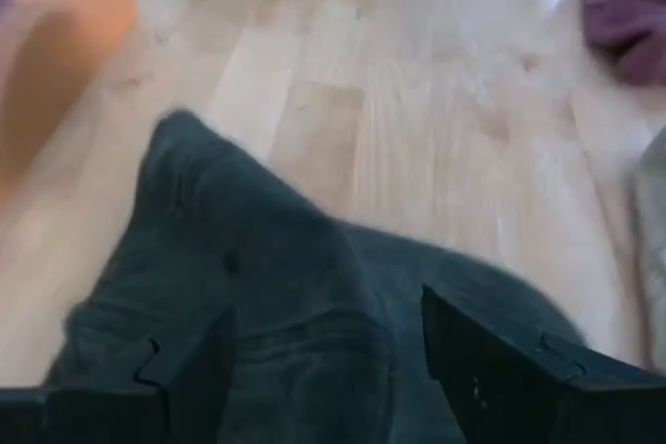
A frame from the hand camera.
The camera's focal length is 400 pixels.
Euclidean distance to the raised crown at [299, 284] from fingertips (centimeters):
6
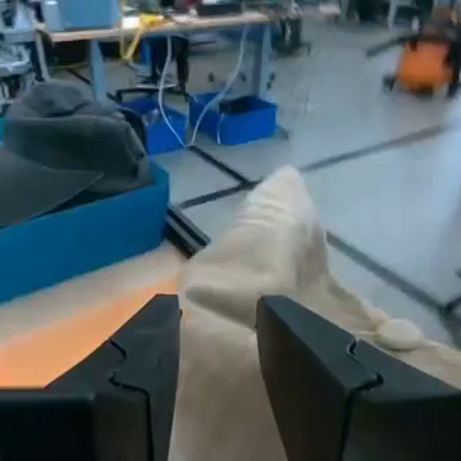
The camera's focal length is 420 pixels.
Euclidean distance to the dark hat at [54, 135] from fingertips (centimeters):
30
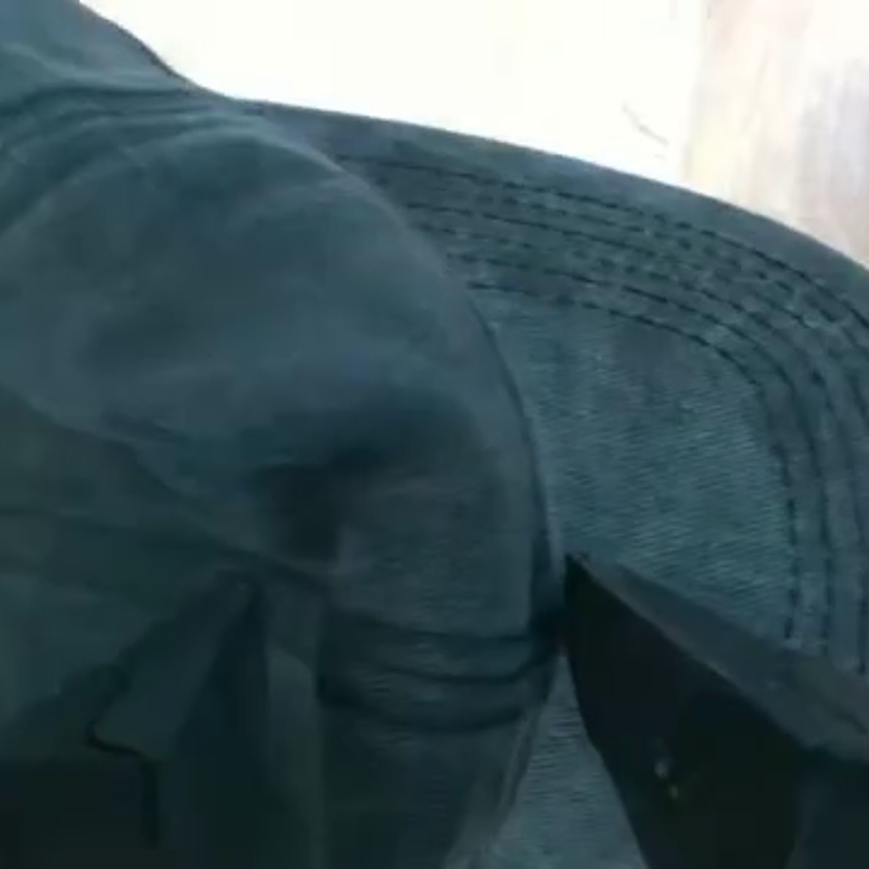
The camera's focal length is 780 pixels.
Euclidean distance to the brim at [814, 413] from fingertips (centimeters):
7
